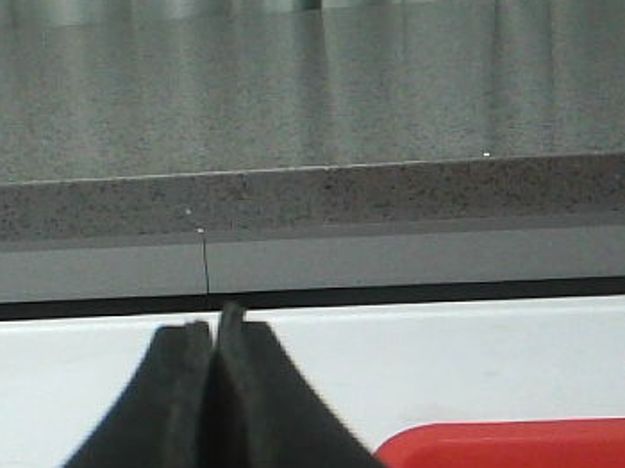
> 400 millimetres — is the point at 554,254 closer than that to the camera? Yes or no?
no
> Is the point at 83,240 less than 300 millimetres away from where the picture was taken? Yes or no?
no
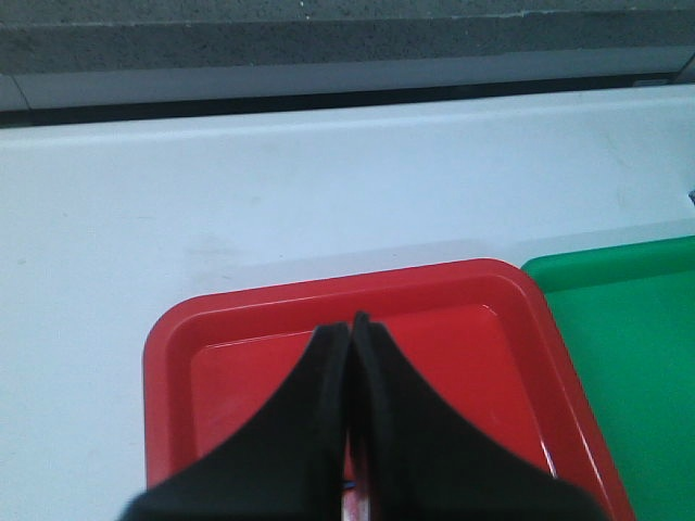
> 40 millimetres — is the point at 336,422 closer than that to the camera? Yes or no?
no
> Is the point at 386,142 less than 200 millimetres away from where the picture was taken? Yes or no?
no
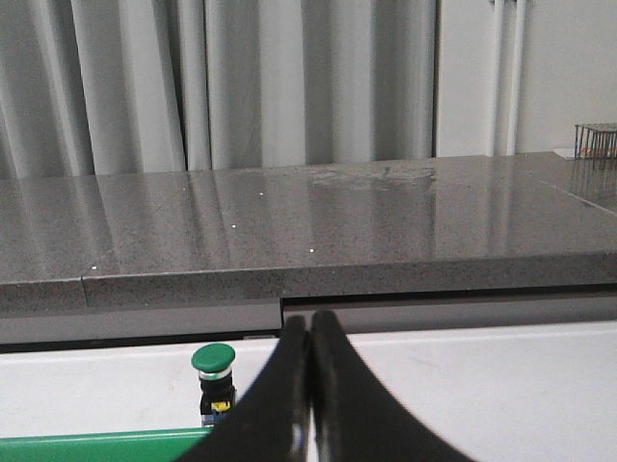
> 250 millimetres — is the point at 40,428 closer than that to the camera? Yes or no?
no
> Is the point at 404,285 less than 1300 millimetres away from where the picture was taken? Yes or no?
yes
